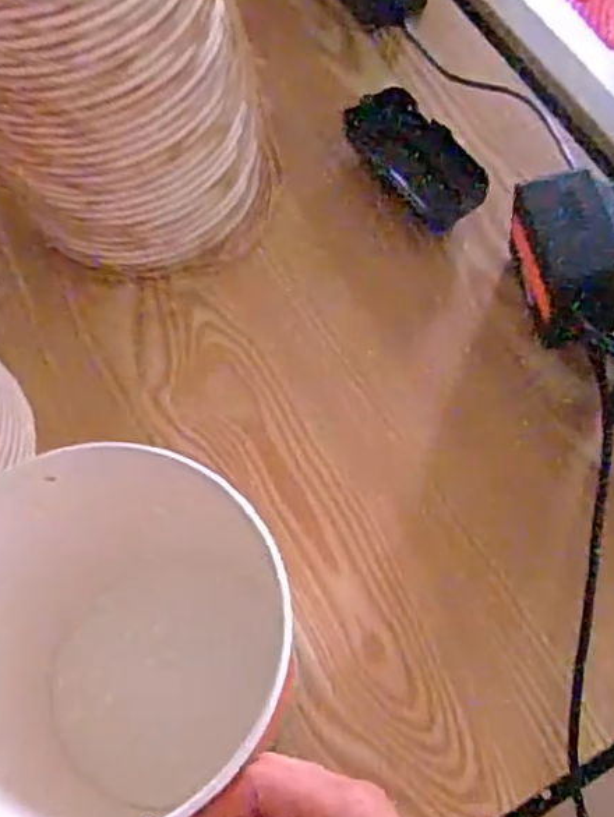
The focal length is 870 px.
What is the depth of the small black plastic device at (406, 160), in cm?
57.3
